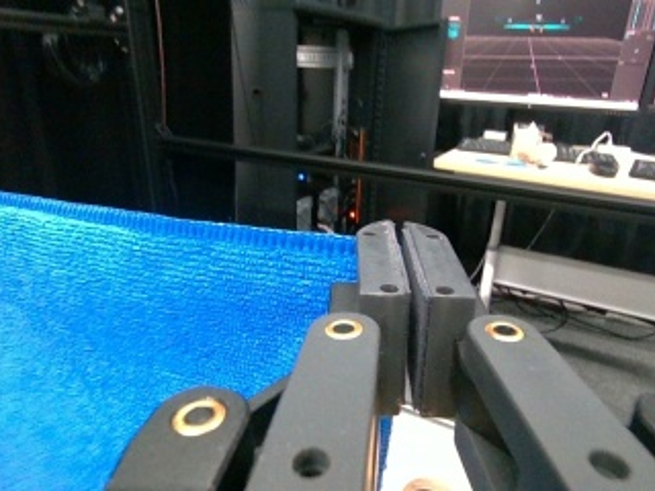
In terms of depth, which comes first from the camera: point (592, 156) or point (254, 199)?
Point (592, 156)
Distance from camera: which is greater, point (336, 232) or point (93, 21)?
Point (336, 232)
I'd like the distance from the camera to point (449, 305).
~8 cm
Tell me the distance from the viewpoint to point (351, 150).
~204 cm
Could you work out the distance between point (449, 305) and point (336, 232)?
~193 cm
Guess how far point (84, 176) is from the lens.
~136 cm
